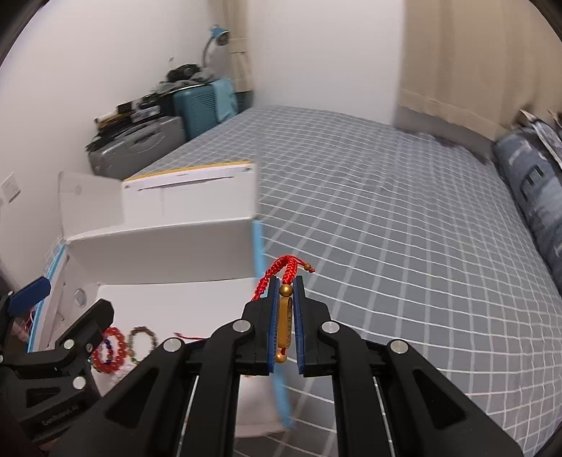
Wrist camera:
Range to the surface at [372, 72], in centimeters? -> 82.8cm
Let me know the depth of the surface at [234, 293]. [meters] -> 0.324m
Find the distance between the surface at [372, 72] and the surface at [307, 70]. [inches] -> 13.6in
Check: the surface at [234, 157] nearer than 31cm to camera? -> No
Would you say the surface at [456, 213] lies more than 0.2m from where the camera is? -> Yes
